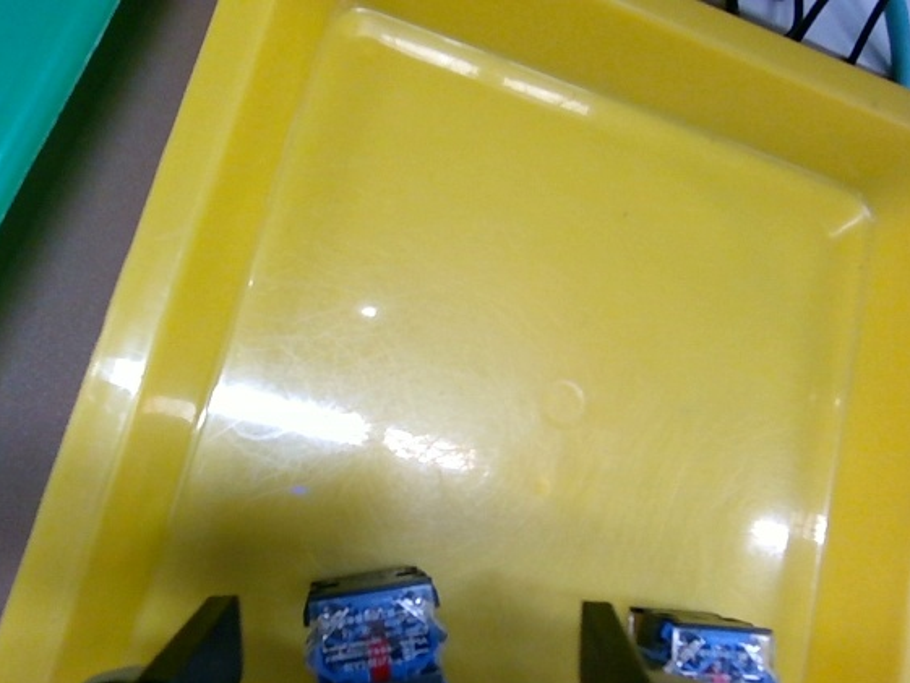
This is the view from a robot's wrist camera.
Where does the yellow tray at pixel x=547, y=304 lie vertically with respect to the gripper's line of approach, according to the wrist camera in millimetres?
Answer: 83 mm up
I need to line up with the yellow tray at pixel x=547, y=304. How far sideways in millimetres?
Answer: 42 mm to the right
Measured only along the gripper's pointing direction, how far away from the fingertips is the yellow tray at pixel x=547, y=304 in millimetres?
Answer: 59 mm
